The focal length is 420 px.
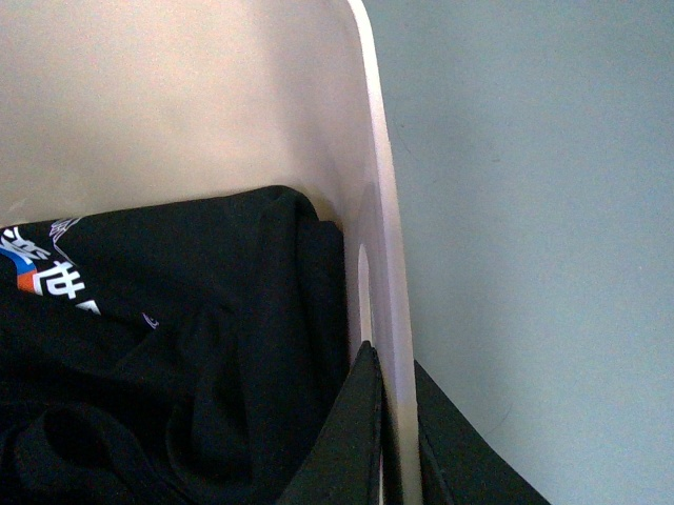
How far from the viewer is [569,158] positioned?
1.132 ft

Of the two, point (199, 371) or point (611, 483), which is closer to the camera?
point (199, 371)

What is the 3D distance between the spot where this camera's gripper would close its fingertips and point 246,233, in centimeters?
14.1

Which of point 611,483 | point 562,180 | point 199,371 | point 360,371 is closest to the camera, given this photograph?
point 360,371

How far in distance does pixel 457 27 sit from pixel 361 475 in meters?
0.412

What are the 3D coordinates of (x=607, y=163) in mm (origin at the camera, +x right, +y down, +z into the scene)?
(223, -78, 344)

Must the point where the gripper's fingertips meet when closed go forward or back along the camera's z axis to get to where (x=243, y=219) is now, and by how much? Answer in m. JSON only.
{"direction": "forward", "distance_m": 0.124}

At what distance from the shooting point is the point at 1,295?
245 millimetres

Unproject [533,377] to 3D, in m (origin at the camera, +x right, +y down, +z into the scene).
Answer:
(0.141, 0.086, 0.301)

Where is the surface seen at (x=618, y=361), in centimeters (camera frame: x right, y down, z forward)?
(20.6, 7.6, 30.4)

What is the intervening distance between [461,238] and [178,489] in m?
0.251

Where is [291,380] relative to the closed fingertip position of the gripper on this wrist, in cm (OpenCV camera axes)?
(-2.7, 2.8, 7.2)

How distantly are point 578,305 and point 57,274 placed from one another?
35.8 centimetres

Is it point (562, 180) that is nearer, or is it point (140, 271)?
point (140, 271)

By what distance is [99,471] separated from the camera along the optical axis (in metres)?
0.210

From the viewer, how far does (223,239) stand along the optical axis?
22.9 cm

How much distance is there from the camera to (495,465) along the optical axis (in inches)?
2.55

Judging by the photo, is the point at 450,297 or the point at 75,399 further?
the point at 450,297

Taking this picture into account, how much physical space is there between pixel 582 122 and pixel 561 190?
0.225 feet

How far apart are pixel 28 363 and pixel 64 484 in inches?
2.80

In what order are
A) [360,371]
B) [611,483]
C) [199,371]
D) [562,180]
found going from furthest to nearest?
[562,180], [611,483], [199,371], [360,371]

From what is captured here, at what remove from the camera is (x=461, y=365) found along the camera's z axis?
0.302 meters

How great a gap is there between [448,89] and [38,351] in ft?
1.164

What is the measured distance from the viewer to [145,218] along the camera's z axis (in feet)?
0.774

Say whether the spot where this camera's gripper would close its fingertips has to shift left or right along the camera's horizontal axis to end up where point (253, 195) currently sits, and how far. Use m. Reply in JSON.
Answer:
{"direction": "left", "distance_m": 0.053}

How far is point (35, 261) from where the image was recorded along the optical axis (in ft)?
0.818

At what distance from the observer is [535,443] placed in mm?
288
